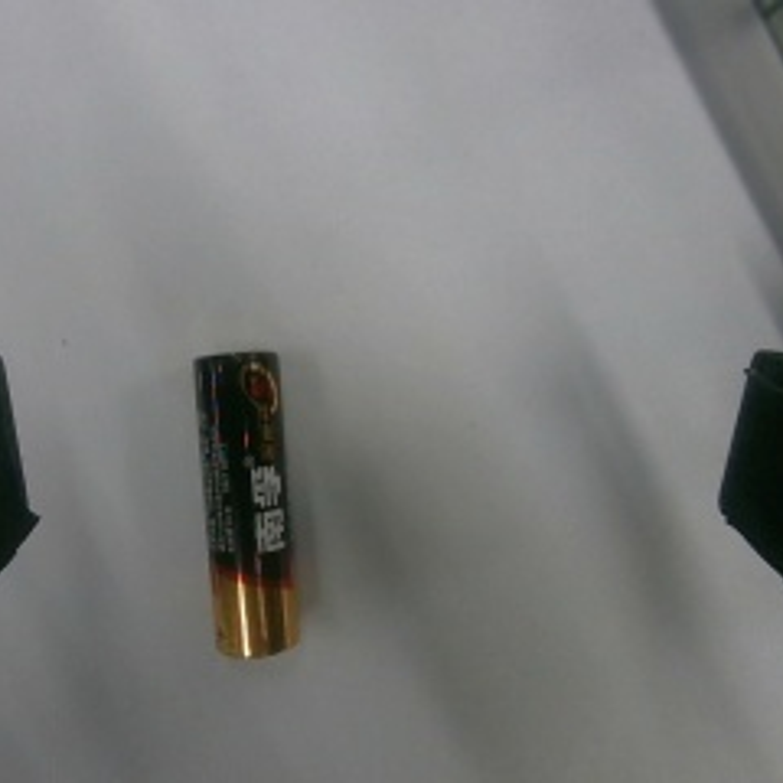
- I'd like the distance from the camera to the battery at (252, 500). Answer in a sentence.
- In camera coordinates, the battery at (252, 500) has a depth of 0.112 m.
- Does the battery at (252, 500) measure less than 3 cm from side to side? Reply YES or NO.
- YES
